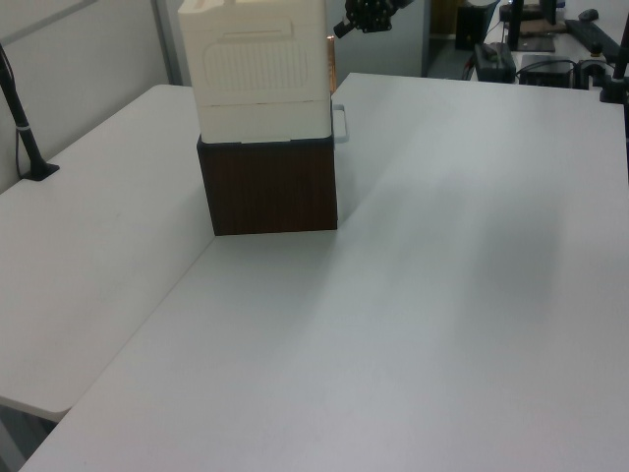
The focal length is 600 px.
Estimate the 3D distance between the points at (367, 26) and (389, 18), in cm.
4.6
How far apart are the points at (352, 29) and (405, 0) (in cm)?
11.8
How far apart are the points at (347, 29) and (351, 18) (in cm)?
2.3
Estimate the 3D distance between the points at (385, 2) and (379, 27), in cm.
5.5
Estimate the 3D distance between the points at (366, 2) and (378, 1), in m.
0.02
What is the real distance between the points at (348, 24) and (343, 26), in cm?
1.0
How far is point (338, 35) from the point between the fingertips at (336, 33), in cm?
1.0
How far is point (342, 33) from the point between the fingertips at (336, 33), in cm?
1.5
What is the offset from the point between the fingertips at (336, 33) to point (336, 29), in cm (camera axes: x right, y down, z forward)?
-0.1, -0.4, -1.6
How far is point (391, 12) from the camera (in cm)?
115.1
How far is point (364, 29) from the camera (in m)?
1.17
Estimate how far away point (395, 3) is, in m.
1.10
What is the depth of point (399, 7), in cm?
111.3
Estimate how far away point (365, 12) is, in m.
1.13
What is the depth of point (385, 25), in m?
1.17
